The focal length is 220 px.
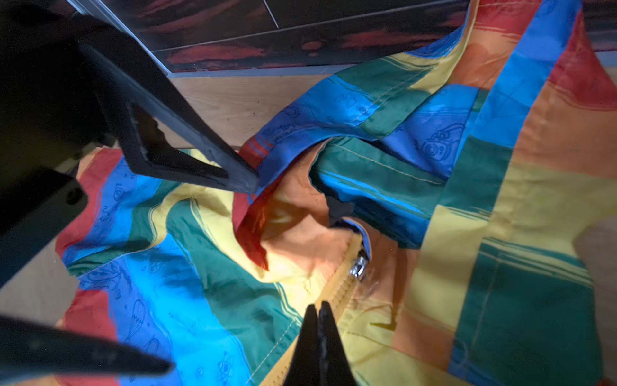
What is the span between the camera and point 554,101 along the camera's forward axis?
4.84 inches

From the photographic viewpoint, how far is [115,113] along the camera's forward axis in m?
0.110

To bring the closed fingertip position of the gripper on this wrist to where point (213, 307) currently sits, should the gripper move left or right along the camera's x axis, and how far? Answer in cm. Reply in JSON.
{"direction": "left", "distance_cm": 7.4}

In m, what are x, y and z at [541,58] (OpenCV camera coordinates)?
(0.142, -0.075, 0.130)

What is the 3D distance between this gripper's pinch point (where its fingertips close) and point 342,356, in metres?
0.035

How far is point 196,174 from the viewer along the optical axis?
0.127 metres

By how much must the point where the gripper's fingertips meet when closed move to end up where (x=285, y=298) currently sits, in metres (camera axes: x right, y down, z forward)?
(-0.016, 0.020, 0.059)

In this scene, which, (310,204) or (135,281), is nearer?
(310,204)

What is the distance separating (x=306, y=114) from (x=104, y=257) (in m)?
0.288

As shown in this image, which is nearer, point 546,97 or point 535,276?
point 535,276

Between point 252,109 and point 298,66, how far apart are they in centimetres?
10.2

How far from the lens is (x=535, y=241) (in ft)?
0.333

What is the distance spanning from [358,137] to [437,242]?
3.27 inches

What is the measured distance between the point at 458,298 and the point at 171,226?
24.8 centimetres

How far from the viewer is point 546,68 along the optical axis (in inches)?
5.07

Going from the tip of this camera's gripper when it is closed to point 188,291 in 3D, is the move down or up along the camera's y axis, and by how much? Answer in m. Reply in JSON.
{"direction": "down", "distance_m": 0.029}

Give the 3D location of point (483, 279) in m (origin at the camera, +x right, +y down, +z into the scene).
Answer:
(0.086, 0.040, 0.105)

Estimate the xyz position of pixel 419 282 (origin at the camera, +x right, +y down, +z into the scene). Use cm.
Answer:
(6.2, 4.6, 11.8)

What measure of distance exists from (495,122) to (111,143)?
0.714ft

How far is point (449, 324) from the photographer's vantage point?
0.106 m

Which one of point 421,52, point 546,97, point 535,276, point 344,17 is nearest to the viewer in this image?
point 535,276

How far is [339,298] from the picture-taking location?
0.129 meters

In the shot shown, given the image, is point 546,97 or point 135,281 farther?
point 135,281

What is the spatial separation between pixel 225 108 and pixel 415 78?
27.1 centimetres

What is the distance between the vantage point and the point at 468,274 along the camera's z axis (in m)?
0.108

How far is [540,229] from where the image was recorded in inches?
4.02

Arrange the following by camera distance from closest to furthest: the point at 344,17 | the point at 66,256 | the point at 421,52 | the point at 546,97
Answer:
the point at 546,97 → the point at 421,52 → the point at 344,17 → the point at 66,256
